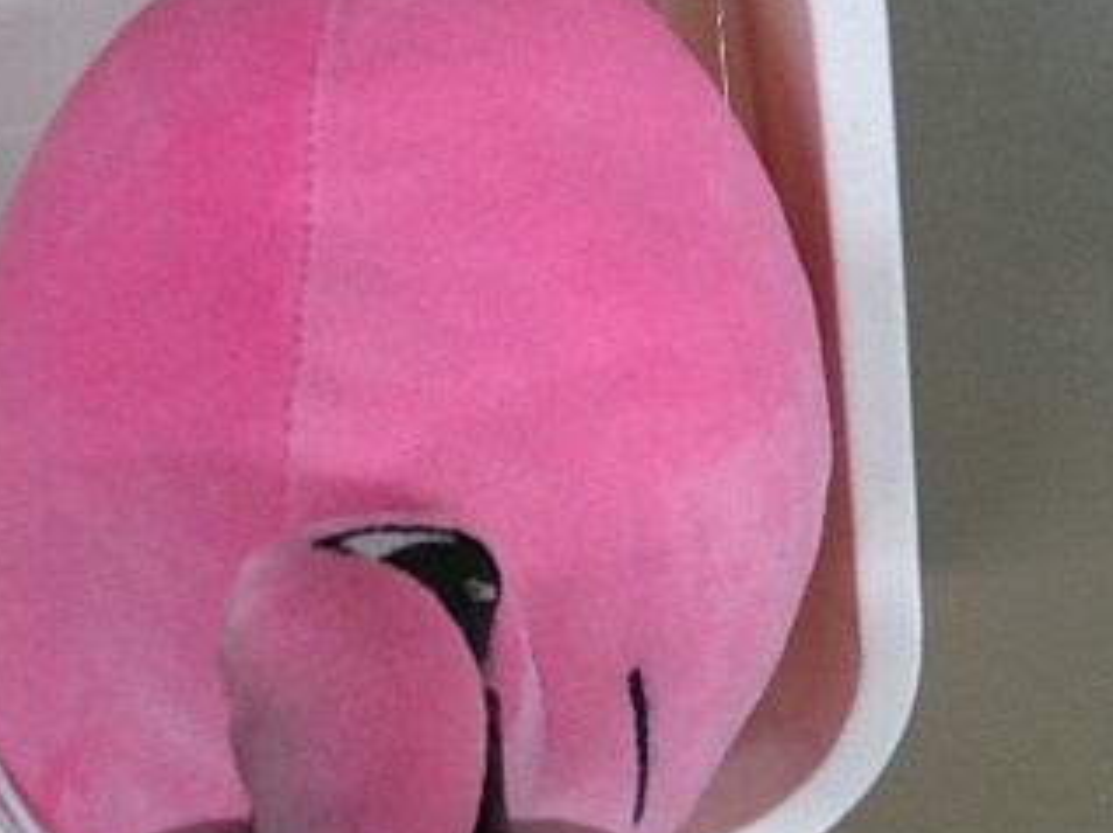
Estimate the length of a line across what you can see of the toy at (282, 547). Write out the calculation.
True size: about 14.0 cm
Opposite edges: (28, 802), (724, 107)
Size in pixels = sqrt((724 - 28)^2 + (802 - 107)^2) = 984 px
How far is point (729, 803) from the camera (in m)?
0.282
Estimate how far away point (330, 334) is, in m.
0.175
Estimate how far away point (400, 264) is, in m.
0.181
